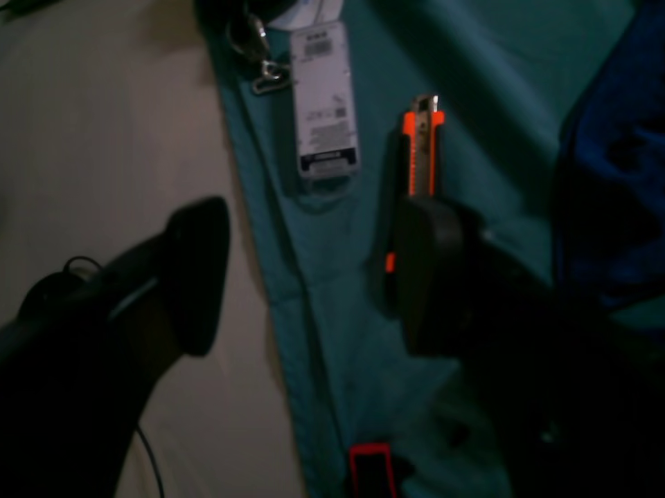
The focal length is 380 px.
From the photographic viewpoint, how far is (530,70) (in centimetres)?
28.5

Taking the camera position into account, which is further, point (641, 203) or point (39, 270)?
point (39, 270)

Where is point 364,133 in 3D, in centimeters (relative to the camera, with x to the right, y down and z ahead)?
(2.6, -9.4, 30.7)

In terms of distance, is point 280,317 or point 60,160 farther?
point 60,160

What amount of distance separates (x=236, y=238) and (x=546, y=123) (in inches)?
9.92

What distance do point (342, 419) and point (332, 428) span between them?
0.011 m

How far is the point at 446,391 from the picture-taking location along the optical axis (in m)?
0.265

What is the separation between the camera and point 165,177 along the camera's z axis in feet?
1.125

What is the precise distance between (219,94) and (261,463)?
12.42 inches

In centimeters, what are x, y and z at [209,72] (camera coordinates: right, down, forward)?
(-11.4, -16.4, 34.7)

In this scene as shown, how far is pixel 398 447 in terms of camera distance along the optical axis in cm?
26.7

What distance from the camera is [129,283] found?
74 millimetres

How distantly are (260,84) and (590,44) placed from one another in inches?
10.08

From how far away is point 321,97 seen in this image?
0.995ft

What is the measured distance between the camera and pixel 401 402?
0.270 m

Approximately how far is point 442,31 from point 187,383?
0.353 metres

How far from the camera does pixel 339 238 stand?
0.299 metres

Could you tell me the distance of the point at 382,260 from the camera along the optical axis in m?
0.289

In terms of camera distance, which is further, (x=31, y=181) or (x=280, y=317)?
(x=31, y=181)

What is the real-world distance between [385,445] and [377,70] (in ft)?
0.955

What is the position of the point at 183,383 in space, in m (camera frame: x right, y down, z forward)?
(-0.125, 0.113, 0.311)
